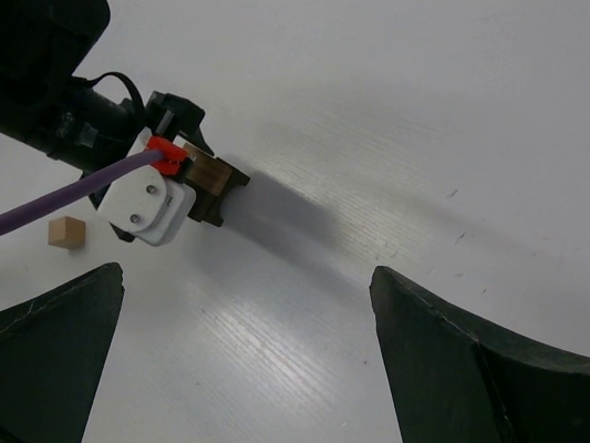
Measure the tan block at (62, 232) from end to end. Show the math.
True size ≈ 4.1 cm
Opposite edges: (49, 232), (85, 232)
Size in pixels = 85 - 49 = 36 px
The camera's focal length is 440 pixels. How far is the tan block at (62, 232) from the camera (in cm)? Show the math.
Distance = focal length * true size / size in pixels = 440 * 4.1 / 36 = 50.1 cm
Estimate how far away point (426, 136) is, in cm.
36.6
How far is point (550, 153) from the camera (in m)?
0.319
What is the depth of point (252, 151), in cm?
44.6
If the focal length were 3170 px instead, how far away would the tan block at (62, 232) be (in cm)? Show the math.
Distance = focal length * true size / size in pixels = 3170 * 4.1 / 36 = 361.0 cm
